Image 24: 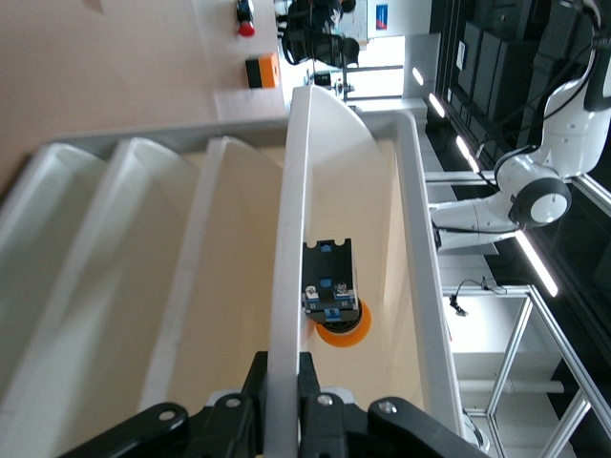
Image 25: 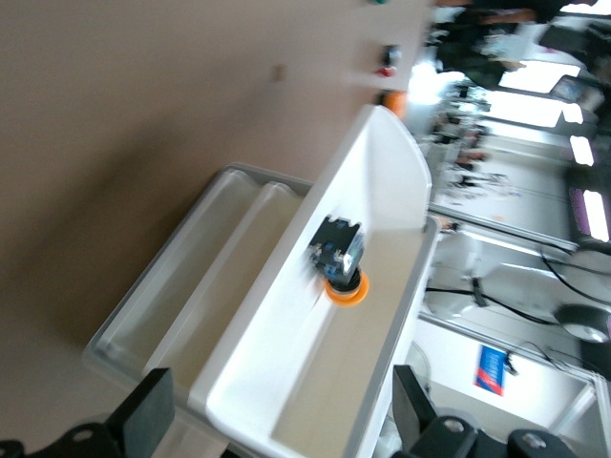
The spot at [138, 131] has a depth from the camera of 35.6 cm.
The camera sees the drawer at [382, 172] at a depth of 40.3 cm.
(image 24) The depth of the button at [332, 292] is 18.7 cm.
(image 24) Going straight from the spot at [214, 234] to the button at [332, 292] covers 8.6 cm.
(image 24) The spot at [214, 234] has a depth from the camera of 22.7 cm.
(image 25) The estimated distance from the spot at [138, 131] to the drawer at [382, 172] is 25.1 cm.
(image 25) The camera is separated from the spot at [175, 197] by 42.9 cm.
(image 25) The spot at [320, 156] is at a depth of 79.2 cm.
